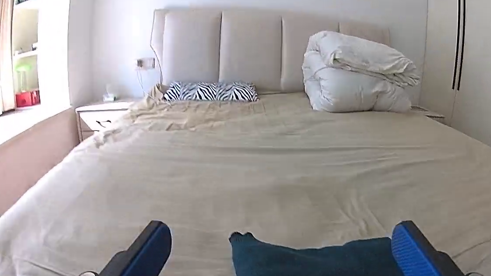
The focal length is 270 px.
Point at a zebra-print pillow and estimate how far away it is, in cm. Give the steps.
Location: (211, 92)
Edges: (164, 92), (256, 91)
Size in the image = sqrt((256 - 164)^2 + (92 - 91)^2) = 92 px
Actual size: about 59.2 cm
Depth = focal length * actual size / size in the image = 270 * 59.2 / 92 = 173.7 cm
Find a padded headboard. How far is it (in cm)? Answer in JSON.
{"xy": [253, 50], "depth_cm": 186.6}
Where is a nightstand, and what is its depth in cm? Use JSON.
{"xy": [100, 113], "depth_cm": 156.8}
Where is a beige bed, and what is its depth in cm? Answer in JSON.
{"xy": [279, 164], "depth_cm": 75.8}
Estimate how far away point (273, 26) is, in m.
1.86
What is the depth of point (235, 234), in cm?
42.6
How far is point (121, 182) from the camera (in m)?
0.55
